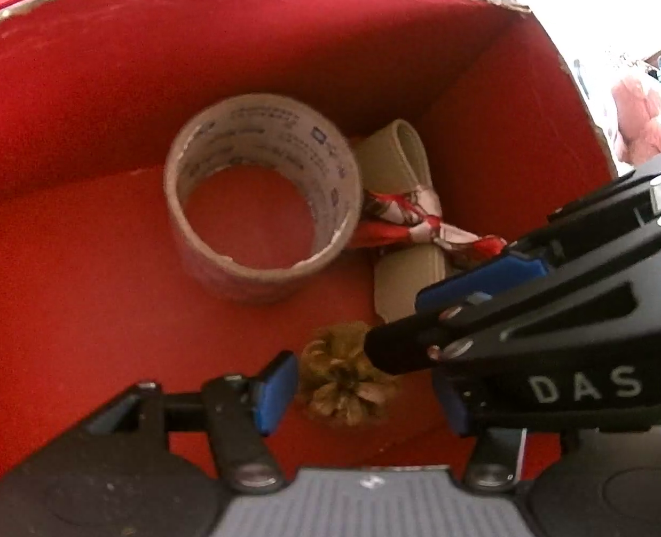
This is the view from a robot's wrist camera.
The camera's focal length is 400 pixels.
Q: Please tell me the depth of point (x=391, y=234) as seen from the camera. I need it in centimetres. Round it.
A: Close to 19 cm.
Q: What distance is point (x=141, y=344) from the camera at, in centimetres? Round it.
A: Around 17 cm.
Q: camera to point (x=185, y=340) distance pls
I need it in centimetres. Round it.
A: Approximately 18 cm.
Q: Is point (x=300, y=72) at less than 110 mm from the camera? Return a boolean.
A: False
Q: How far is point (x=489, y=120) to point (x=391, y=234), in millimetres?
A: Just about 79 mm.
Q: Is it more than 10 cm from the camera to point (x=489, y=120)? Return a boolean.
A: True
